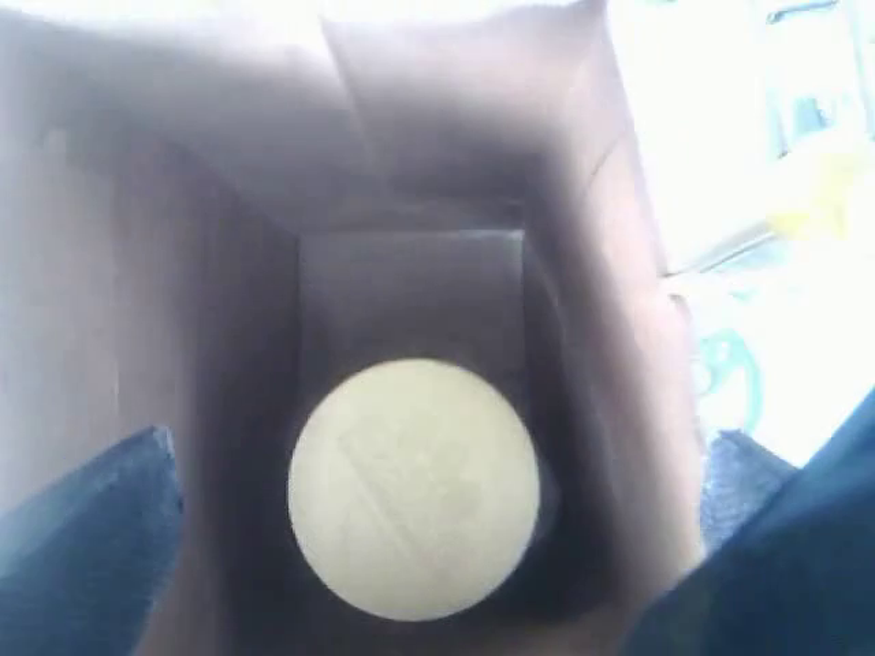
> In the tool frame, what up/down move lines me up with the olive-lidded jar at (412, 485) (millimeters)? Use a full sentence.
The TCP, moving up or down in the gripper's frame to center on the olive-lidded jar at (412, 485), needs to go 81 millimeters down.
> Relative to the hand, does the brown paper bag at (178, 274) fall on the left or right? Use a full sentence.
Relative to the end effector, the brown paper bag at (178, 274) falls on the left.
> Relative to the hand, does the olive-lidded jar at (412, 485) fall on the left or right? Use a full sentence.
Relative to the end effector, the olive-lidded jar at (412, 485) falls on the left.
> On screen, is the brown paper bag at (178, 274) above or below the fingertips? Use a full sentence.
The brown paper bag at (178, 274) appears above the fingertips in the photo.
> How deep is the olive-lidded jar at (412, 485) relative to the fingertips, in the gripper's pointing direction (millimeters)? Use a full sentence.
The along-axis distance from the fingertips to the olive-lidded jar at (412, 485) works out to 108 millimeters.
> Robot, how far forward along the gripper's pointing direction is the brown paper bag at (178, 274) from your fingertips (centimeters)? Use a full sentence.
The forward distance from the fingertips along the approach axis to the brown paper bag at (178, 274) is 14.1 centimeters.
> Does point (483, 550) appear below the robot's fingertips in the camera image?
Yes.
